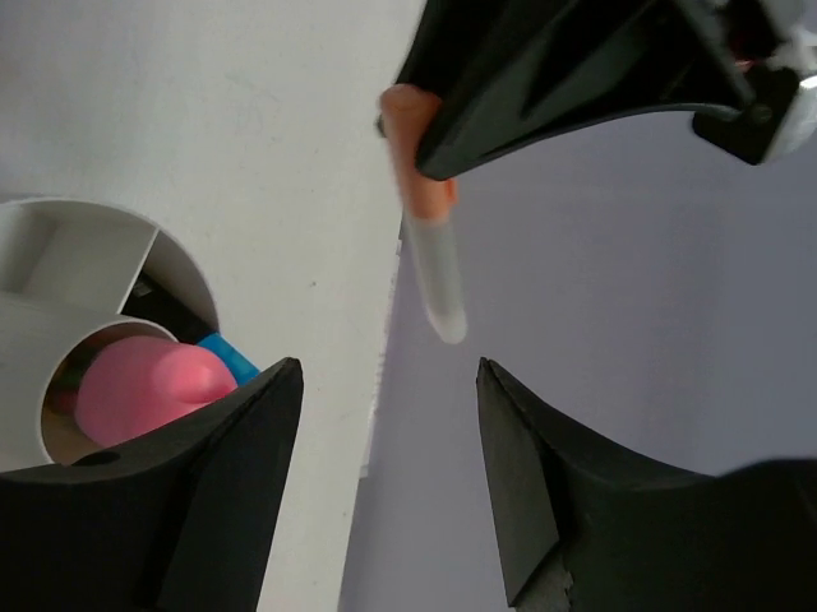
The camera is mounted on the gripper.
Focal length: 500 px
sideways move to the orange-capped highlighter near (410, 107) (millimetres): 6 to the right
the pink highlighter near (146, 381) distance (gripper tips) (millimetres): 79
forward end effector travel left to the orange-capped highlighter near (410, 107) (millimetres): 64
